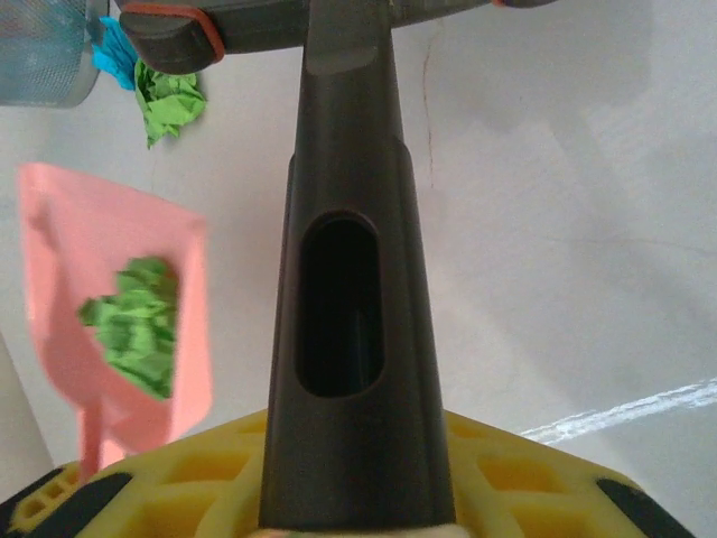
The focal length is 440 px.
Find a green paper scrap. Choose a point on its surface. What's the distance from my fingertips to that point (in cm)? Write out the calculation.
Where the fingertips would meet: at (362, 426), depth ≈ 9.4 cm
Green paper scrap: at (170, 100), depth ≈ 31.0 cm
Forward = object depth − fingertip depth = 31.0 − 9.4 = 21.6 cm
Right of the fingertips ≈ -13.3 cm
Down from the fingertips ≈ -15.3 cm
Straight-line distance = √(forward² + right² + down²) = √(21.6² + (-13.3)² + (-15.3)²) = 29.6 cm
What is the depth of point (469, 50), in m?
0.21
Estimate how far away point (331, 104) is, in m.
0.07
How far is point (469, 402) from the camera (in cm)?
24.3
